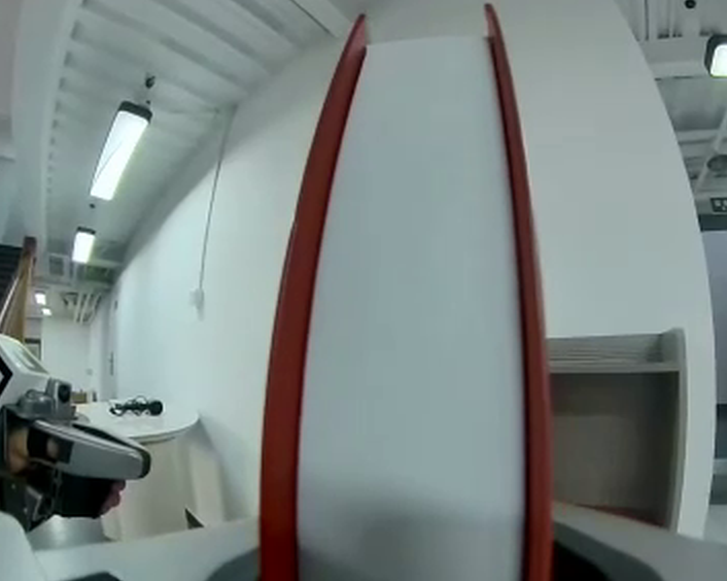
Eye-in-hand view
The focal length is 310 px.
| depth reading for pixel (241, 345) | 1.307 meters |
| farther item, pixel (252, 264) vs pixel (190, 347) | pixel (190, 347) |
| distance camera to pixel (596, 359) | 0.452 meters |
| nearest pick (pixel (579, 180), pixel (598, 355)) | pixel (598, 355) |
